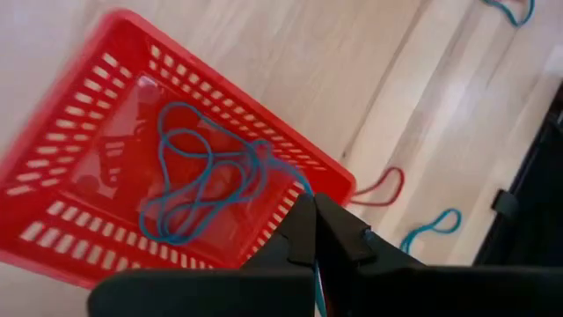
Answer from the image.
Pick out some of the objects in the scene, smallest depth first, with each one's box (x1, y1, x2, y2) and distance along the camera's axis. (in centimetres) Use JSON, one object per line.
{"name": "red plastic basket", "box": [0, 10, 355, 288], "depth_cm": 16.2}
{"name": "black object", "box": [474, 85, 563, 267], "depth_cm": 35.0}

